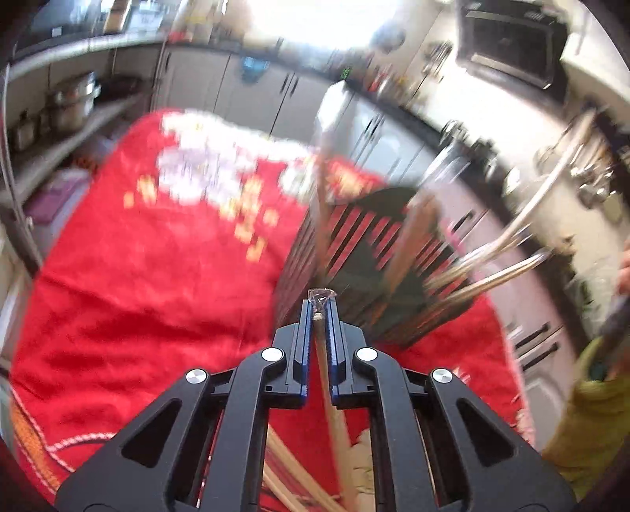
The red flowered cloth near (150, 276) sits 19.7 cm from the camera.
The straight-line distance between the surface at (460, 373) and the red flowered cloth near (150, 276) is 40.4 cm.
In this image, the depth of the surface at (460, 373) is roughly 26.8 cm.
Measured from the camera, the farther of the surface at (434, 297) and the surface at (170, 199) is the surface at (170, 199).
